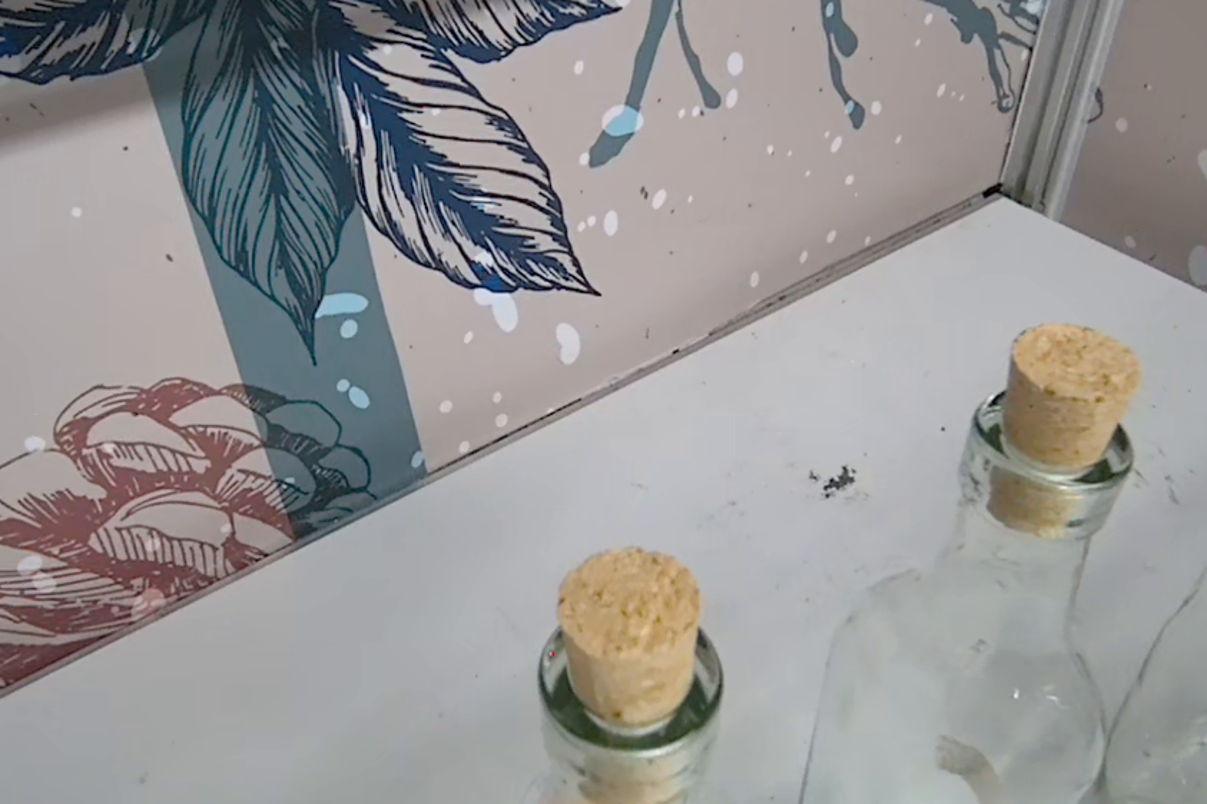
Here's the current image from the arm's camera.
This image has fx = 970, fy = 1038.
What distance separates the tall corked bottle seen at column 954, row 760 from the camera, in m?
0.22 meters

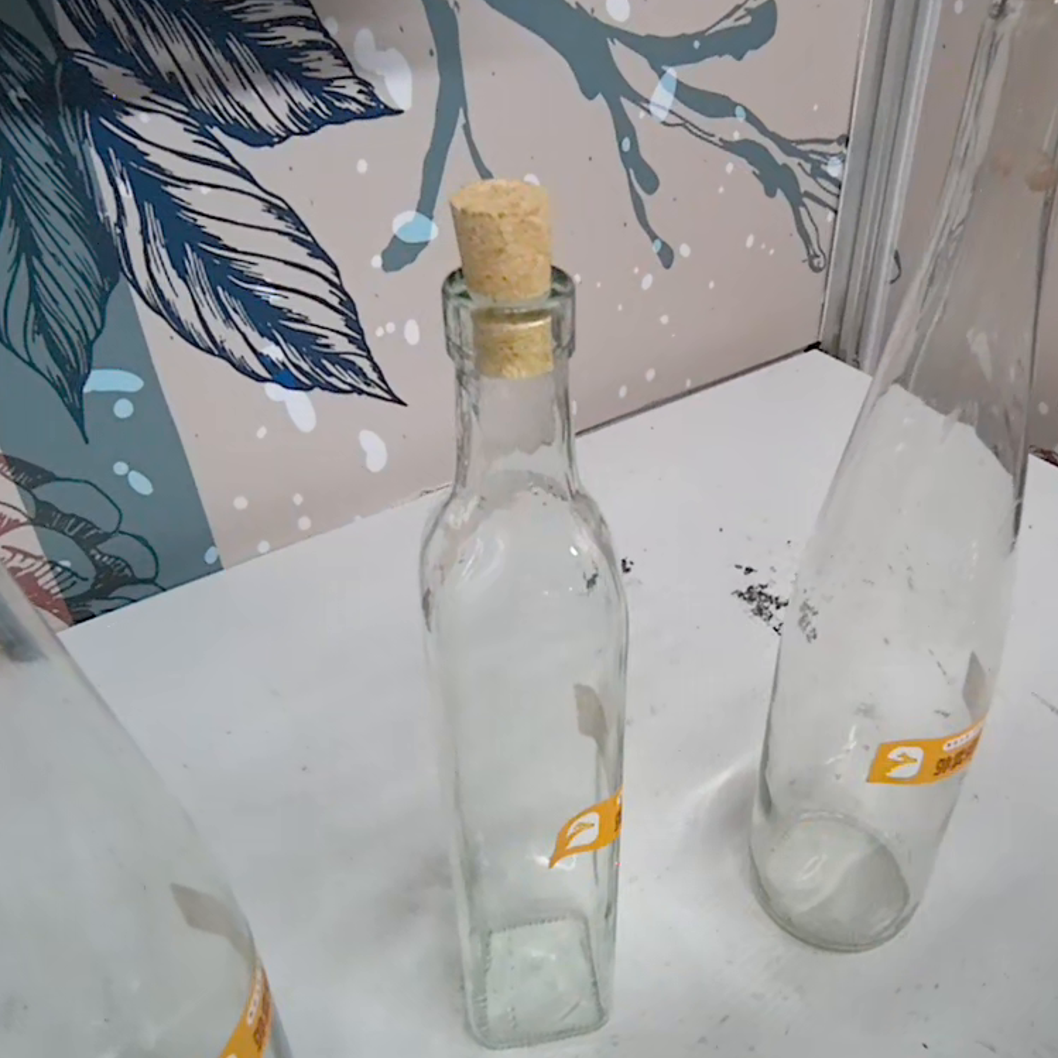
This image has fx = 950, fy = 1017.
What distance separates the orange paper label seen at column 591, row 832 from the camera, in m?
0.29 meters

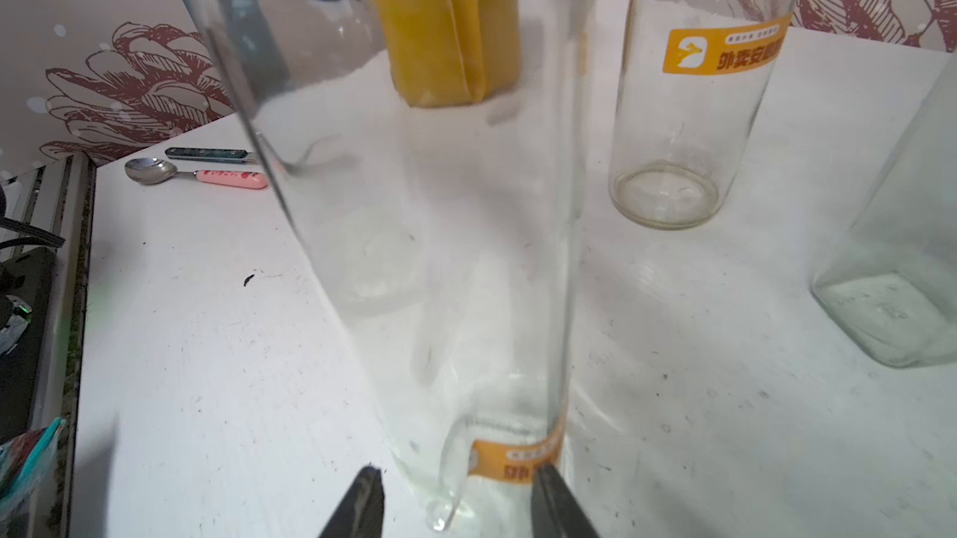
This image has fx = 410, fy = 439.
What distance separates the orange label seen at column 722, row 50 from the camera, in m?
0.19 meters

